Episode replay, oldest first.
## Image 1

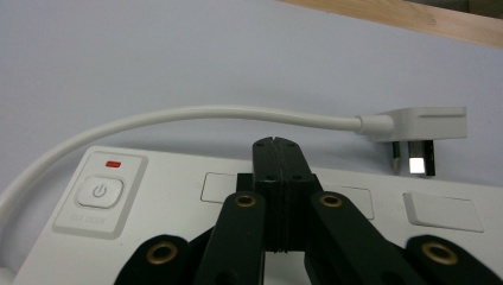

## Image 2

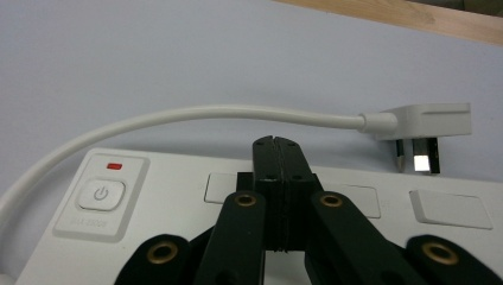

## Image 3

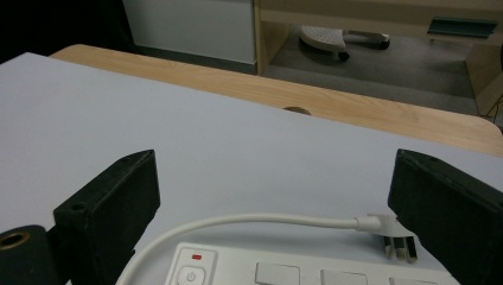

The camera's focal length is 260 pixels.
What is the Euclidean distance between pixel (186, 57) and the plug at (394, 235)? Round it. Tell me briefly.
Roughly 1.69m in a straight line.
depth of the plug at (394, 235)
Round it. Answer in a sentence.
Its depth is about 0.19m.
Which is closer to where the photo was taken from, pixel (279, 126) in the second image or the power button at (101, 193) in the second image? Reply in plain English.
Looks like the power button at (101, 193) in the second image.
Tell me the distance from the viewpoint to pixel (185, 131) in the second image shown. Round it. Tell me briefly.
0.16m.
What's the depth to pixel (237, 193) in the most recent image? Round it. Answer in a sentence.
Pixel (237, 193) in the most recent image sits about 0.25m away.
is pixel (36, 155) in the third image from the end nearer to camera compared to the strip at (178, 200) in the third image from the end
No
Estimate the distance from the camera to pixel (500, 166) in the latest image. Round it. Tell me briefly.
About 0.26m.
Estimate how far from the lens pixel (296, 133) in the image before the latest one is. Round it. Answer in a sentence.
The depth is 0.16m.
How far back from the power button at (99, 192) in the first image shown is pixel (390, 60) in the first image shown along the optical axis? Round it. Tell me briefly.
0.09m more distance.
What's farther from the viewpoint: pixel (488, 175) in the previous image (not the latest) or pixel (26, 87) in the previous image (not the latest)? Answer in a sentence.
It would be pixel (26, 87) in the previous image (not the latest).
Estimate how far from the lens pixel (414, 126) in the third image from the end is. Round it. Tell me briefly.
Close to 0.12m.
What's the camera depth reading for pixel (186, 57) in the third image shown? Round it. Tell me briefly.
1.67m from the camera.
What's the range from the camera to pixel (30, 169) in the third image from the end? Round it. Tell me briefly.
Approximately 0.13m.
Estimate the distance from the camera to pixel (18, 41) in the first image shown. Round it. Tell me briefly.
Roughly 0.21m from the viewpoint.
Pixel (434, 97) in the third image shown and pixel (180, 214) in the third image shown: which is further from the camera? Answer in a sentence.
Pixel (434, 97) in the third image shown is the farther one.
